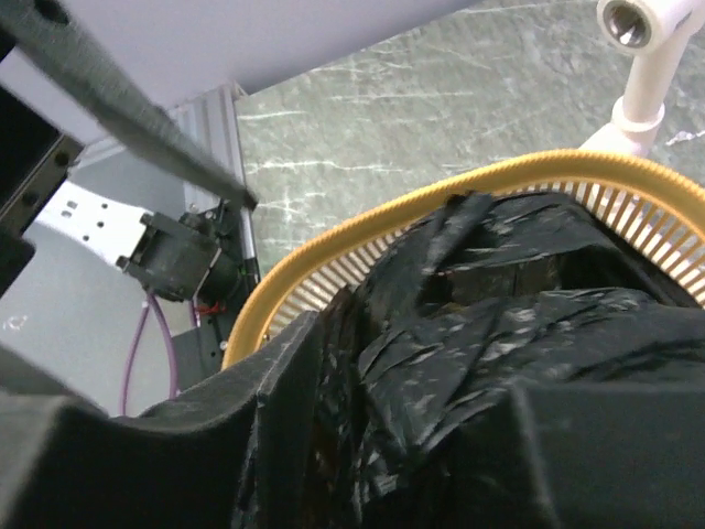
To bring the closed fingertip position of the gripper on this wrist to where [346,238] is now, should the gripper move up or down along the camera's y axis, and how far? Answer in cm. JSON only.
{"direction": "up", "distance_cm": 3.1}

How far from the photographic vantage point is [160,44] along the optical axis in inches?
24.28

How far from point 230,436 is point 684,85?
2.013ft

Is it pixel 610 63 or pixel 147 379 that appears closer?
pixel 610 63

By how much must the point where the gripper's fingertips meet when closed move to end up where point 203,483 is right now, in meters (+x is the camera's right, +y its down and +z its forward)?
(-0.020, 0.009, -0.089)

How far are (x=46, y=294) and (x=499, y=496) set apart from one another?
781mm

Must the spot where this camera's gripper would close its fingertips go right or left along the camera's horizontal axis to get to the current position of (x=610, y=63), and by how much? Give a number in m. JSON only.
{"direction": "right", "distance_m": 0.296}

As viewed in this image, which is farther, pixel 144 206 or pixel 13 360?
pixel 144 206

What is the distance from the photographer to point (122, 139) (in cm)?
17.0

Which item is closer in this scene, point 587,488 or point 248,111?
point 587,488

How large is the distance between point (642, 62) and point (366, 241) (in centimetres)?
20.0

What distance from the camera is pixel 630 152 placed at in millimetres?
340

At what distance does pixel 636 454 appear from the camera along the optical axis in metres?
0.030

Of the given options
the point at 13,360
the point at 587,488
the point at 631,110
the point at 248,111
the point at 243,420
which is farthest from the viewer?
the point at 248,111

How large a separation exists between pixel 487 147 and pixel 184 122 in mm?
438

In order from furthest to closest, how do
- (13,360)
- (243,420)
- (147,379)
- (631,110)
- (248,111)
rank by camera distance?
(248,111) > (147,379) > (631,110) > (13,360) > (243,420)

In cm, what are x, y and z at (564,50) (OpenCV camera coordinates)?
(25.4, -25.6, 55.5)

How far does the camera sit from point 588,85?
0.532m

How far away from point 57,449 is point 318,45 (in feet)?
2.270

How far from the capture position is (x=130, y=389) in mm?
599

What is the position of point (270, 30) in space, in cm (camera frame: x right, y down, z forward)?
(-10.6, -30.4, 62.2)

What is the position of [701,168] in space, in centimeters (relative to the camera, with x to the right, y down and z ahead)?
(35.8, -9.9, 46.8)

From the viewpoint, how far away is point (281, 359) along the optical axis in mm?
105

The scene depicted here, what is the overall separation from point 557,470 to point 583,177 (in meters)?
0.217

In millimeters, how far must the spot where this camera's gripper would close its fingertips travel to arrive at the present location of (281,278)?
106

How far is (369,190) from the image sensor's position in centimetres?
58.2

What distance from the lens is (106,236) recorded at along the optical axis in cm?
45.6
